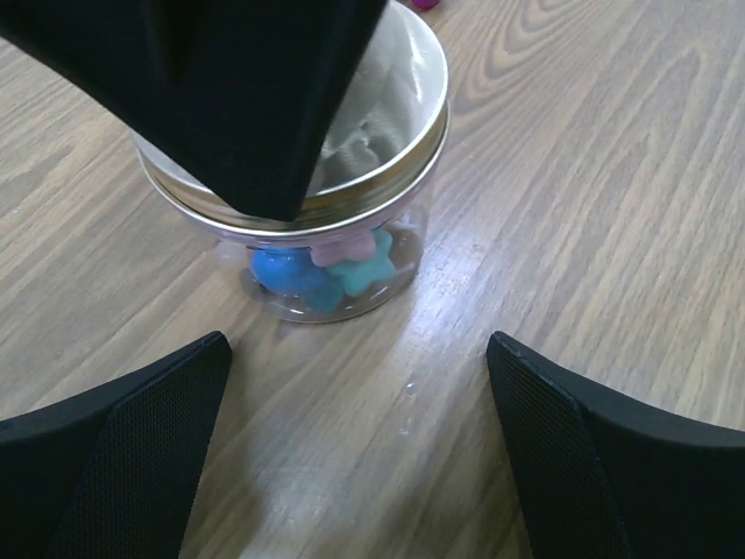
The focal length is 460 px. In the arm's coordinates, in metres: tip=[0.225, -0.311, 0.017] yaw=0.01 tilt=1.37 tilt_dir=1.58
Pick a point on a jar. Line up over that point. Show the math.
Jar: at (332, 264)
Going straight down, the gripper lands at: (356, 342)
Offset right in the picture: about -0.006 m
Offset up in the picture: about 0.013 m
Picture right, in the arm's axes = (cos(yaw), sin(yaw)) = (cos(0.01), sin(0.01)) = (1.000, 0.010)
Picture up, in the arm's axes = (-sin(yaw), cos(yaw)) = (-0.010, 1.000)
Move = offset right * picture right + offset up * picture up = -0.006 * (1.000, 0.010) + 0.013 * (-0.010, 1.000) = (-0.006, 0.013) m
New position = tip + move = (0.225, -0.311) + (-0.006, 0.013) = (0.219, -0.298) m
Distance to move = sqrt((-0.006)^2 + 0.013^2) = 0.014 m
Lined up before the move (within 0.02 m)? 0.014 < 0.02, so yes
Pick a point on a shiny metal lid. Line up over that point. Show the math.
Shiny metal lid: at (387, 133)
Going straight down, the gripper lands at: (356, 342)
Offset right in the picture: about 0.009 m
Offset up in the picture: about 0.026 m
Picture right, in the arm's axes = (cos(yaw), sin(yaw)) = (cos(0.01), sin(0.01)) = (1.000, 0.010)
Picture up, in the arm's axes = (-sin(yaw), cos(yaw)) = (-0.010, 1.000)
Move = offset right * picture right + offset up * picture up = 0.009 * (1.000, 0.010) + 0.026 * (-0.010, 1.000) = (0.009, 0.026) m
New position = tip + move = (0.225, -0.311) + (0.009, 0.026) = (0.234, -0.285) m
Distance to move = sqrt(0.009^2 + 0.026^2) = 0.028 m
Lined up before the move (within 0.02 m)? 0.028 >= 0.02, so no
